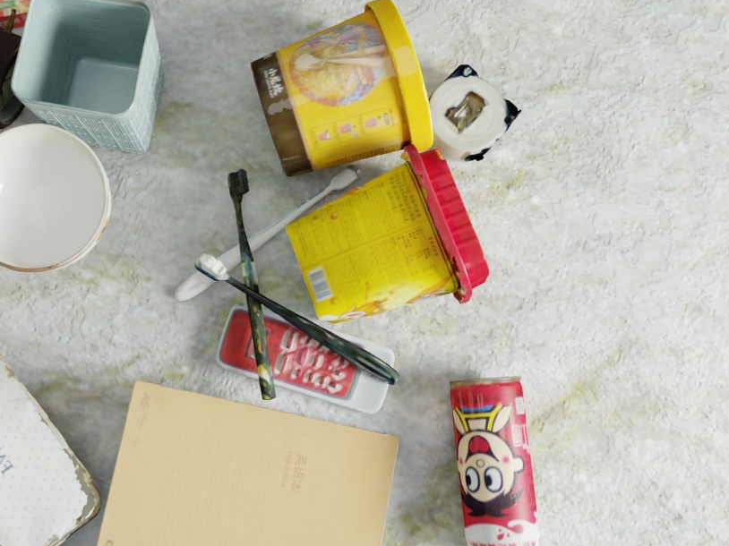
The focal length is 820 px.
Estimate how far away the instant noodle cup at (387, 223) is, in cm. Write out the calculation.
Edges: (302, 273), (466, 212)
True size ≈ 13.2 cm
Size in pixels = √((466 − 302)² + (273 − 212)²) = 175 px
Depth = focal length × true size / size in pixels = 820 × 13.2 / 175 = 61.9 cm
